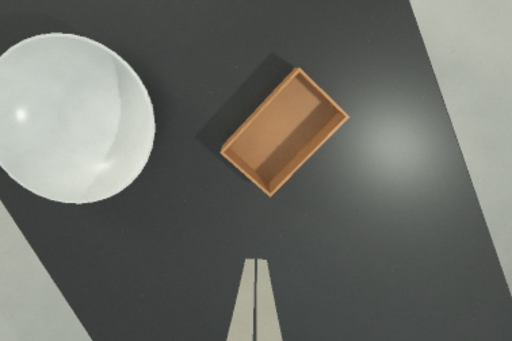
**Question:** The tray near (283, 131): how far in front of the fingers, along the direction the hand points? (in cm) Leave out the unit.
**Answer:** 29.7

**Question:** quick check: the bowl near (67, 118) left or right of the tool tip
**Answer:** left

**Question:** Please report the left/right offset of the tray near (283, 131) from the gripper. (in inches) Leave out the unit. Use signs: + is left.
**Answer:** -1.2

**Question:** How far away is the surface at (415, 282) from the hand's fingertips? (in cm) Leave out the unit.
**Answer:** 42.1

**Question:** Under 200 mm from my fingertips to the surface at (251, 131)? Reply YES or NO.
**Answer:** NO

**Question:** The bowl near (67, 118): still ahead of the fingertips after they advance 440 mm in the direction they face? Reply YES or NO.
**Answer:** NO

